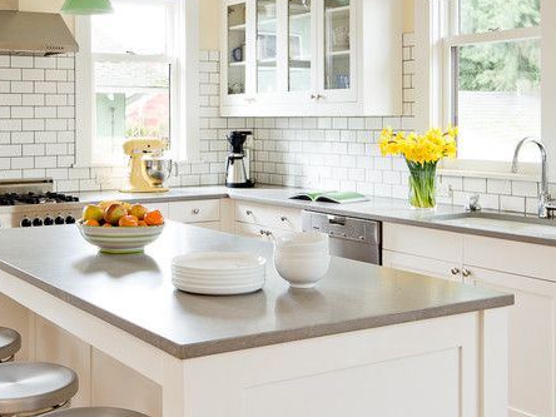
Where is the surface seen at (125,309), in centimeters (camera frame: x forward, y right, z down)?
(211, -37, 25)

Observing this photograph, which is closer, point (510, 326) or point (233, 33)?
point (510, 326)

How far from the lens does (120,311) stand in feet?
6.87

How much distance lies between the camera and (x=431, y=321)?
2208 mm

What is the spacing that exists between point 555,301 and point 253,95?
2.88m

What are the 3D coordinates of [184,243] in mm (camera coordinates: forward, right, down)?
(3301, -359, 134)

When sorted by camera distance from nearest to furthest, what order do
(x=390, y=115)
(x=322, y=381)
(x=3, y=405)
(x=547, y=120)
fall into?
(x=322, y=381) < (x=3, y=405) < (x=547, y=120) < (x=390, y=115)

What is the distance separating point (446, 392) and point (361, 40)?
3079mm

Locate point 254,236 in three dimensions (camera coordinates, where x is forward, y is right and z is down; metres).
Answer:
(5.65, -0.16, 0.18)

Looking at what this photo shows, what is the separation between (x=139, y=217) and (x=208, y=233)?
22.7 inches

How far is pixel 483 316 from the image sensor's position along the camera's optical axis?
2.31 meters

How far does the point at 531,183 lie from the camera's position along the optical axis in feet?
15.0

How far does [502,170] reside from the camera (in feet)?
15.5

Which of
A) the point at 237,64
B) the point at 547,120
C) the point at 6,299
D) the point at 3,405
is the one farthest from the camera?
the point at 237,64

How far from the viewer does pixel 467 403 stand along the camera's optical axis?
232 centimetres

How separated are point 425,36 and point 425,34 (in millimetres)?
14

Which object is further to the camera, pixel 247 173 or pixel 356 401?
pixel 247 173

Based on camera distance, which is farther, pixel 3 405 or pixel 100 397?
pixel 100 397

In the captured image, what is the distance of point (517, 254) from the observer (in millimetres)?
3798

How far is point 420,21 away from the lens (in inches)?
200

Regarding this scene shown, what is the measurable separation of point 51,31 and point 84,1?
6.63 feet

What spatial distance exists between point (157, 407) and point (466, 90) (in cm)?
299

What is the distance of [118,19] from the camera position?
596cm
